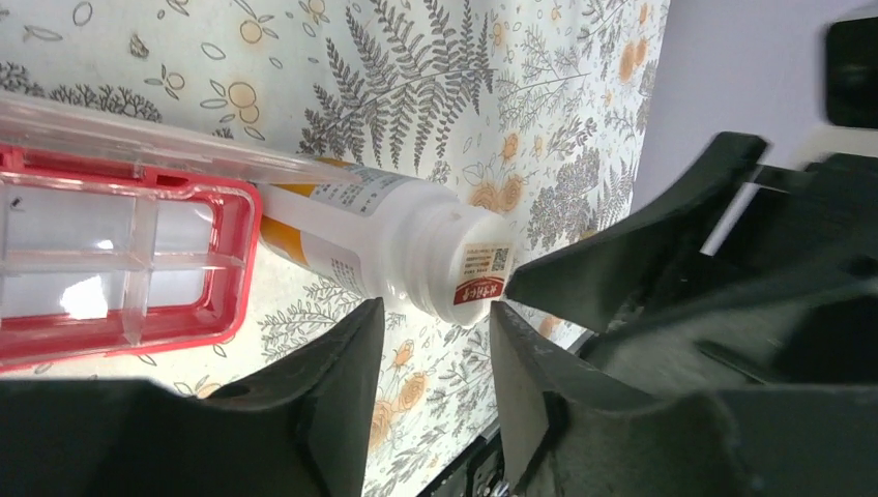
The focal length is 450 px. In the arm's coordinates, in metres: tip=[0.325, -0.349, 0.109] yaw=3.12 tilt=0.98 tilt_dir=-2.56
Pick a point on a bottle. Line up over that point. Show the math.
Bottle: pixel (405, 241)
Where the gripper would land: (434, 309)
Offset right in the picture ~ -0.006 m
Offset up in the picture ~ 0.024 m
Picture right, in the arm's axes = (cos(yaw), sin(yaw)) = (cos(3.12), sin(3.12)) = (-1.000, 0.022)
Picture up, in the arm's axes = (-sin(yaw), cos(yaw)) = (-0.022, -1.000)
Move = offset right * picture right + offset up * picture up = -0.006 * (-1.000, 0.022) + 0.024 * (-0.022, -1.000) = (0.005, -0.024) m
Goal = tip + move = (0.325, -0.349) + (0.005, -0.024) = (0.330, -0.373) m
Distance to move = sqrt(0.005**2 + (-0.024)**2) = 0.025 m
Already lined up (within 0.02 m)? 0.025 >= 0.02, so no
